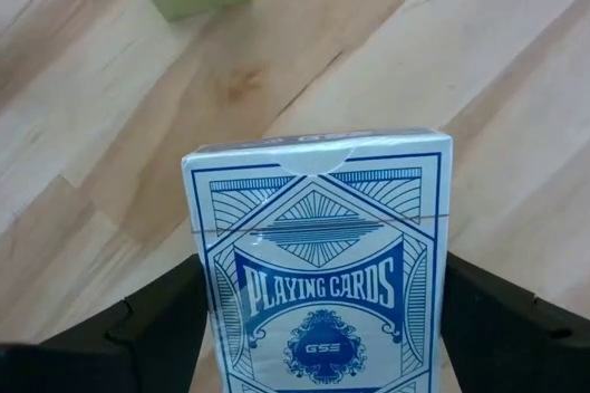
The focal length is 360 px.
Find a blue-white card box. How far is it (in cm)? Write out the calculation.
Position in the image: (318, 208)
Edge pixels: (204, 265), (444, 265)
Size in pixels = 444 - 204 = 240 px
Actual size ≈ 6.0 cm
Depth = focal length × actual size / size in pixels = 360 × 6.0 / 240 = 9.0 cm
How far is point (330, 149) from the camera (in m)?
0.082
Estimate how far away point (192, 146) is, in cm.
13.4
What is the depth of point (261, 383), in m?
0.100
